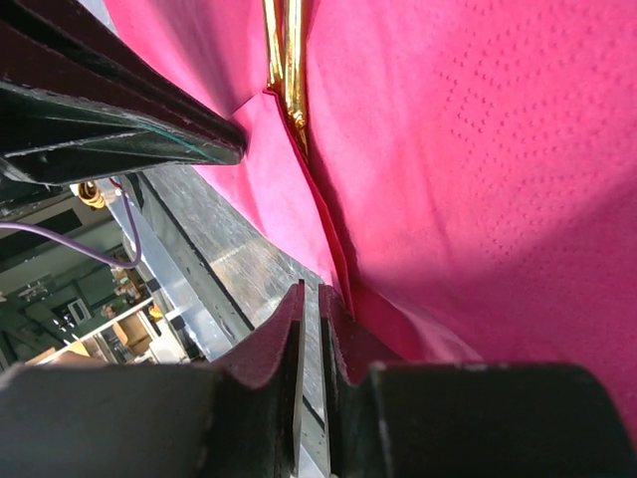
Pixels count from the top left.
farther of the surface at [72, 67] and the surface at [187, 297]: The surface at [187, 297].
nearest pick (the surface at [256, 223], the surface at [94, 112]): The surface at [94, 112].
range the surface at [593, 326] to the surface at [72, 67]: 14.8 centimeters.
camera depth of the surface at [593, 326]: 7.6 centimeters.
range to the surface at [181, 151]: 15.0 centimeters.
